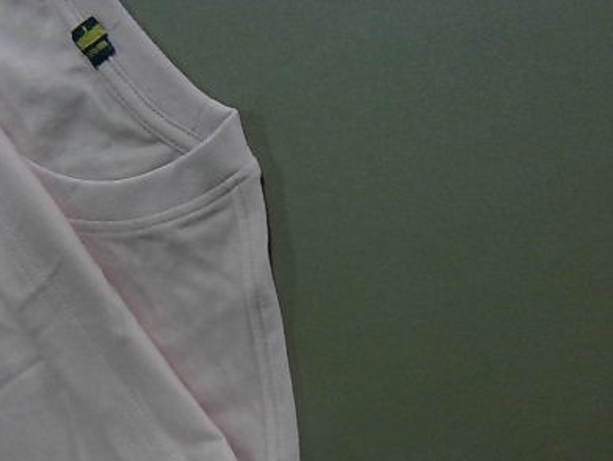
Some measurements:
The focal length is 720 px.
Input: Looking at this photo, what's the depth of the spot at pixel x=226, y=270 (meters)?
Output: 0.273
Input: How far into the scene is the spot at pixel x=330, y=319, counting from the camera (meters)?
Output: 0.267
Input: What's the camera depth reading for the spot at pixel x=27, y=342 (meters)?
Output: 0.290
Input: From the spot at pixel x=235, y=457, how far is the spot at pixel x=275, y=83 (meters)?
Output: 0.142
